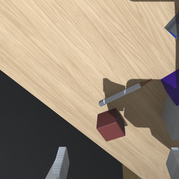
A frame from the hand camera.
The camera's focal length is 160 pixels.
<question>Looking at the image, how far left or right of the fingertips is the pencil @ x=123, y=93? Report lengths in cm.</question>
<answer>1.8 centimetres to the right</answer>
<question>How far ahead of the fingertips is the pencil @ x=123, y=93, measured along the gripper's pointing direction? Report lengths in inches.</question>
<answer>around 5.4 inches</answer>
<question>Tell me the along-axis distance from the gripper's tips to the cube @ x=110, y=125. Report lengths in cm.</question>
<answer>around 11.2 centimetres</answer>
